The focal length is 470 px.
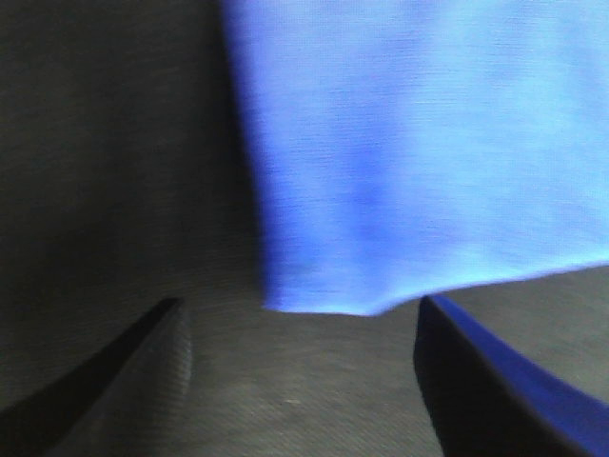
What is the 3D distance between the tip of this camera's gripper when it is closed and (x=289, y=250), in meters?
0.043

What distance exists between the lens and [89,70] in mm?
131

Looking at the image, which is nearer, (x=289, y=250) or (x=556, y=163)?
(x=289, y=250)

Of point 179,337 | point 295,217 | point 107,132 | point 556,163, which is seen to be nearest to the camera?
point 179,337

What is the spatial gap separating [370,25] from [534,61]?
0.245ft

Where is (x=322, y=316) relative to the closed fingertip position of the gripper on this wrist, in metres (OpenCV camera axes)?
(0.007, 0.008, 0.051)

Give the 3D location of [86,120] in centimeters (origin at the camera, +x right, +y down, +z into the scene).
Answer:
(-6.1, -2.4, 13.3)

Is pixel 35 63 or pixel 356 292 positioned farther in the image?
pixel 356 292

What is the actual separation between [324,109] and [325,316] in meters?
0.074

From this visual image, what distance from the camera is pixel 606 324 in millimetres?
232

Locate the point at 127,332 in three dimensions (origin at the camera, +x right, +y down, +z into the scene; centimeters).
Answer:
(-3.6, 2.6, 9.7)

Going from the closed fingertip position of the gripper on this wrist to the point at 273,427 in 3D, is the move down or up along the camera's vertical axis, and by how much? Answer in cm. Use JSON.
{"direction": "down", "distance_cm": 4.8}

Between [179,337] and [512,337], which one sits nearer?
[179,337]

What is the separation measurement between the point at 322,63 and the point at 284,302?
0.082m

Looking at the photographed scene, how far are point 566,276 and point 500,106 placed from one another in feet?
0.290

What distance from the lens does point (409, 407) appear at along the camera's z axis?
194mm

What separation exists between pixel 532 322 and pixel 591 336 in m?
0.042

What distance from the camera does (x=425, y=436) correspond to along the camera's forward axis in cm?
20.0

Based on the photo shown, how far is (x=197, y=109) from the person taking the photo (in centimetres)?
14.3

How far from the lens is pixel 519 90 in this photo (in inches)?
7.40

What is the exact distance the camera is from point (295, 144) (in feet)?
0.512

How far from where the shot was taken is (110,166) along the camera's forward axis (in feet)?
0.449

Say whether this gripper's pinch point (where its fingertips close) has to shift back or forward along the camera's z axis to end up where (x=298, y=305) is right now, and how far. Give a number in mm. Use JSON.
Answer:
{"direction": "forward", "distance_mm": 44}

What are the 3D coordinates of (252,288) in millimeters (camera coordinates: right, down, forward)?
(-17, 28, 159)

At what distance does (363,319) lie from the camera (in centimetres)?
17.9

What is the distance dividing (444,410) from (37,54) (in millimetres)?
134

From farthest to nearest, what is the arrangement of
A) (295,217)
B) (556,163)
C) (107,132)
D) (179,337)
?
(556,163) → (295,217) → (107,132) → (179,337)
